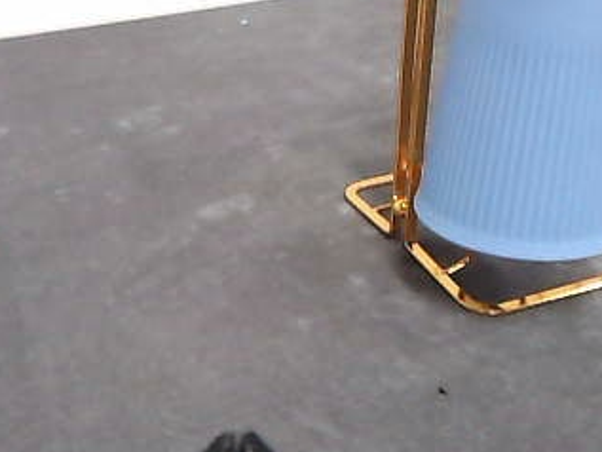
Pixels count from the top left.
Question: How far does the camera sit from pixel 61,369? I need it in cm. No need to be exact. Don't use digits.
Answer: thirty-three centimetres

Question: Could you estimate how far pixel 426,21 is from the camera? I need it in cm. No need to be exact. Don't use digits.
Answer: thirty-five centimetres

Question: Length of the straight line joining pixel 215,295 and pixel 310,75? I need it in cm. No need to be exact. Don't use digits.
Answer: twenty-seven centimetres

